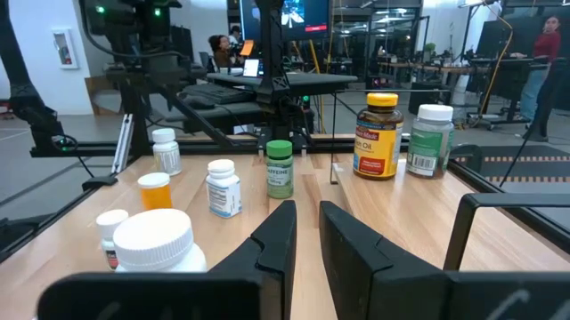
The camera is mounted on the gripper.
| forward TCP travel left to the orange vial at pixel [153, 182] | 12 in. |
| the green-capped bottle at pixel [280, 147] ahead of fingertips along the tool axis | 15 in. |
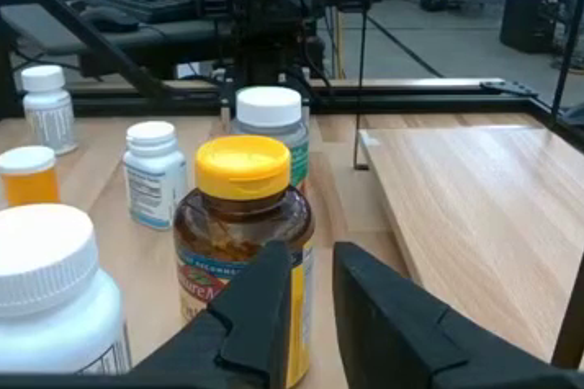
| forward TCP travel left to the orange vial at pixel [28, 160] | 12 in. |
